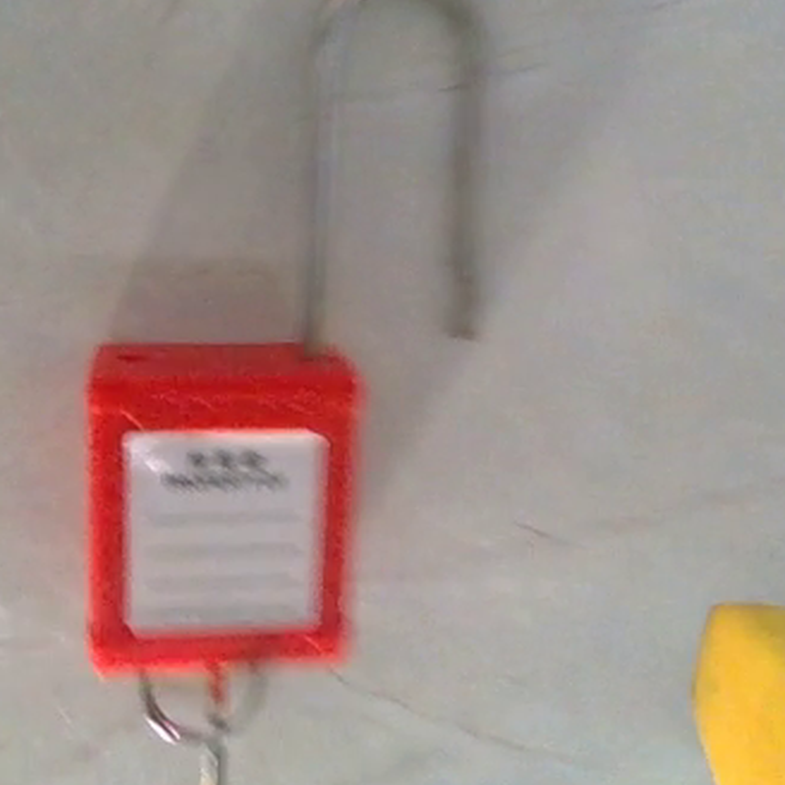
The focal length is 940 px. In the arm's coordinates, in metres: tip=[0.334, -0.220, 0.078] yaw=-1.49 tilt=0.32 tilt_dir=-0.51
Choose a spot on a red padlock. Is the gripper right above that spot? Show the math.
Red padlock: at (221, 503)
Spot straight below the gripper: (242, 498)
Error right in the image: about -0.003 m
Error up in the image: about -0.001 m
Image right, in the arm's axes = (cos(yaw), sin(yaw)) = (cos(-1.49), sin(-1.49)) = (0.081, -0.997)
Image up, in the arm's axes = (-sin(yaw), cos(yaw)) = (0.997, 0.081)
Move = error right * image right + error up * image up = -0.003 * (0.081, -0.997) + (-0.001) * (0.997, 0.081) = (-0.001, 0.003) m
Target = tip + move = (0.334, -0.220) + (-0.001, 0.003) = (0.333, -0.217) m
Length of the move = sqrt((-0.001)^2 + 0.003^2) = 0.003 m
Lined up (within 0.02 m)? 0.003 < 0.02, so yes
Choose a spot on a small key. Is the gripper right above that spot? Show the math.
Small key: at (199, 731)
Spot straight below the gripper: (242, 498)
Error right in the image: about -0.006 m
Error up in the image: about -0.052 m
Image right, in the arm's axes = (cos(yaw), sin(yaw)) = (cos(-1.49), sin(-1.49)) = (0.081, -0.997)
Image up, in the arm's axes = (-sin(yaw), cos(yaw)) = (0.997, 0.081)
Move = error right * image right + error up * image up = -0.006 * (0.081, -0.997) + (-0.052) * (0.997, 0.081) = (-0.052, 0.002) m
Target = tip + move = (0.334, -0.220) + (-0.052, 0.002) = (0.282, -0.218) m
Length of the move = sqrt((-0.052)^2 + 0.002^2) = 0.052 m
Lined up (within 0.02 m)? 0.052 >= 0.02, so no
